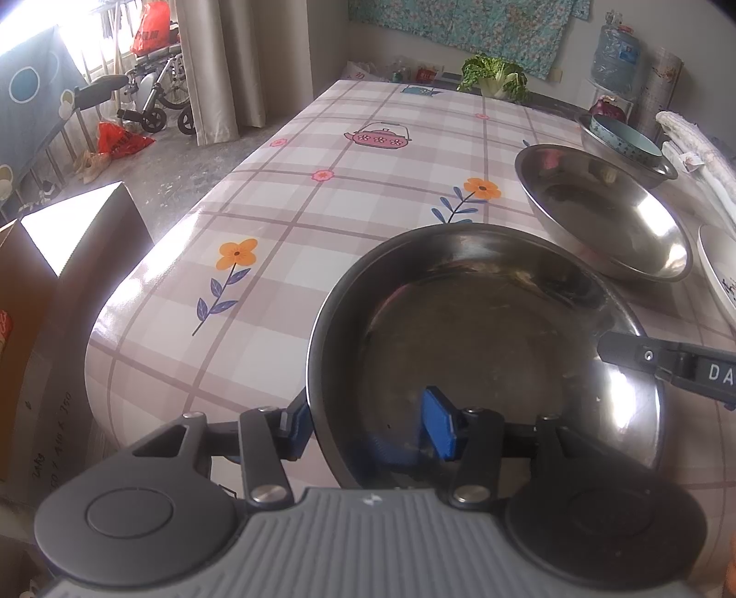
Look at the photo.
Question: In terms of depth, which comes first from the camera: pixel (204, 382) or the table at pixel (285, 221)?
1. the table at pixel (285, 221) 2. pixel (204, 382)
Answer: 2. pixel (204, 382)

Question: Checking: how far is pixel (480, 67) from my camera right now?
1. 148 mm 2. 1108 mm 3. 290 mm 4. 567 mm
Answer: 4. 567 mm

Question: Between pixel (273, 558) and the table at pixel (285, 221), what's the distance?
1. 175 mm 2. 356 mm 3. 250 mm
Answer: 3. 250 mm

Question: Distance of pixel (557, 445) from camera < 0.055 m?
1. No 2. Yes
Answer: 1. No

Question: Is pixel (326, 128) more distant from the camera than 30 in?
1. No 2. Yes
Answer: 1. No

